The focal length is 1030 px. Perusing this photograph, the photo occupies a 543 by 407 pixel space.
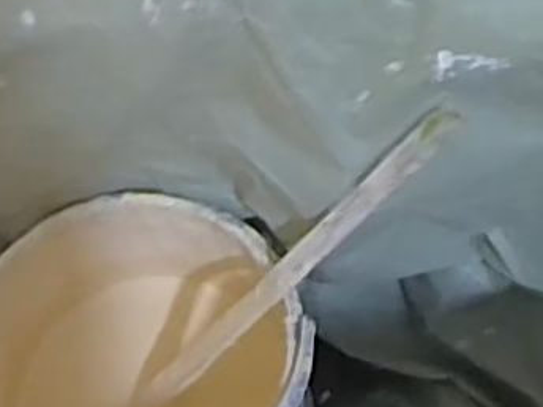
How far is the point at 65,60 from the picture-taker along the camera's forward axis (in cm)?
46.0

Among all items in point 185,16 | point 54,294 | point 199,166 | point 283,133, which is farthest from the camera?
point 54,294

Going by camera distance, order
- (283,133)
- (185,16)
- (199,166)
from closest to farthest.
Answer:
(185,16) → (283,133) → (199,166)

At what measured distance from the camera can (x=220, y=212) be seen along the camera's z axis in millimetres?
546

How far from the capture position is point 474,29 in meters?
0.400

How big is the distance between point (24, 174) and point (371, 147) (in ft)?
0.619

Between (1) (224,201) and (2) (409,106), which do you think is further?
(1) (224,201)

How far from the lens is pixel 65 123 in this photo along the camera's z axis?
0.501 metres

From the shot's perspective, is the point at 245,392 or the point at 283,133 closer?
the point at 283,133

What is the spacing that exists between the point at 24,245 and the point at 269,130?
0.160 metres

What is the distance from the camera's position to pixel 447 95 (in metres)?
0.433

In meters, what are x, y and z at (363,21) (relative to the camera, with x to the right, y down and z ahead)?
(0.037, -0.072, 0.411)

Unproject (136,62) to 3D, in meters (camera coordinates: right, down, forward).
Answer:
(-0.058, -0.061, 0.451)

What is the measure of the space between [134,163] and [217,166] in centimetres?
4.3

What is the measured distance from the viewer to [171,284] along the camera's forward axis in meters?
0.629

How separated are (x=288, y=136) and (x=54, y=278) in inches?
7.14

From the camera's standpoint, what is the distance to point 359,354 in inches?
25.61

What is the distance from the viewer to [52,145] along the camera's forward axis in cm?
51.6

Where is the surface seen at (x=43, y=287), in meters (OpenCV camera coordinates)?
(-0.127, 0.047, 0.577)

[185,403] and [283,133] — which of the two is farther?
[185,403]

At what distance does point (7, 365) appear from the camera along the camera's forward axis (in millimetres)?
565

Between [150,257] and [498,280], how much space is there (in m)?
0.205

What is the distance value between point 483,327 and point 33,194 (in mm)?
270
